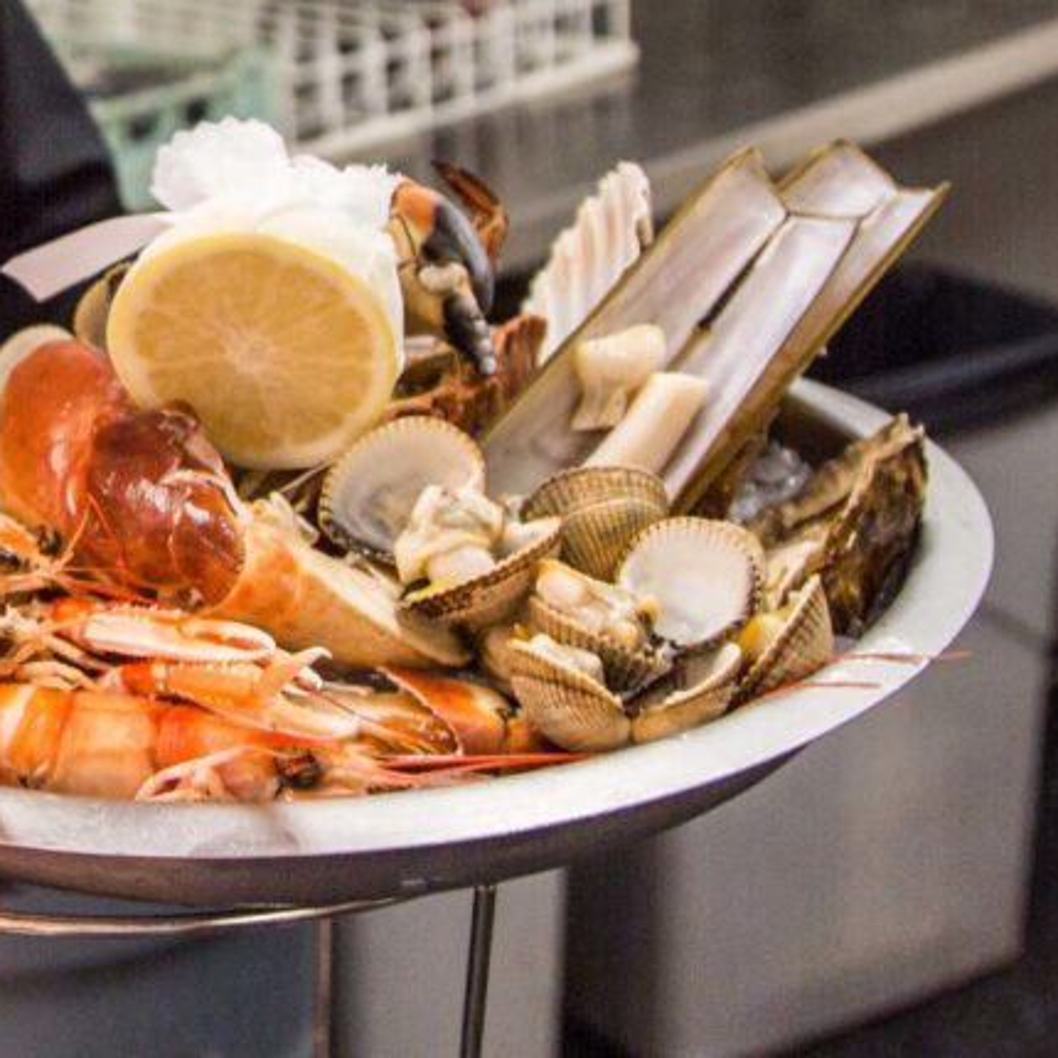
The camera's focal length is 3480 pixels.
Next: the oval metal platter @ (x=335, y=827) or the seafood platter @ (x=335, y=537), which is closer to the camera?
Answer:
Looking at the oval metal platter @ (x=335, y=827) and the seafood platter @ (x=335, y=537), the camera sits closer to the oval metal platter.
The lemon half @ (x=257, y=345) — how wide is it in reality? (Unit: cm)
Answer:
The real width of the lemon half @ (x=257, y=345) is roughly 7.3 centimetres.
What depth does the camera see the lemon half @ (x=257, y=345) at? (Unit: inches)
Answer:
The distance between the lens and the lemon half @ (x=257, y=345) is 34.5 inches.
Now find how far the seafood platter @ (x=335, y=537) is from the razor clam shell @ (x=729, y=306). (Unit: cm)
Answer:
Taking depth into account, the razor clam shell @ (x=729, y=306) and the seafood platter @ (x=335, y=537) are 15.0 centimetres apart.
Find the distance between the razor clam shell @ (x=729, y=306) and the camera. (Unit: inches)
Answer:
The range from the camera to the razor clam shell @ (x=729, y=306) is 38.1 inches.
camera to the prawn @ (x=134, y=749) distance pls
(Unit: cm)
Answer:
From the lens, the prawn @ (x=134, y=749) is about 83.0 centimetres away.
